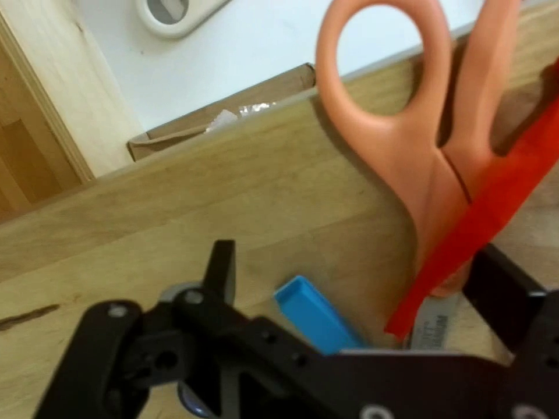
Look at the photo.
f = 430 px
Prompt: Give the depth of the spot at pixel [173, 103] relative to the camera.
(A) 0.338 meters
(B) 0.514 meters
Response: (A)

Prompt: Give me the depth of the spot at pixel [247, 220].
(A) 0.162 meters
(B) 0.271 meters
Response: (A)

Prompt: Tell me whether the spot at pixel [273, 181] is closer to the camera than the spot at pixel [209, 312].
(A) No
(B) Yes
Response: (A)

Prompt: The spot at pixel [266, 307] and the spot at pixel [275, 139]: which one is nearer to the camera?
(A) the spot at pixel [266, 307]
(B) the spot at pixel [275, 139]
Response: (B)

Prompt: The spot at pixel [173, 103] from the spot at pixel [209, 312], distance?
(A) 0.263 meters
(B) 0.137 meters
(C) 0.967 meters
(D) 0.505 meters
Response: (A)

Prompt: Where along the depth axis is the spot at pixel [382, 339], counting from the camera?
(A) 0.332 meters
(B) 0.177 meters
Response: (B)

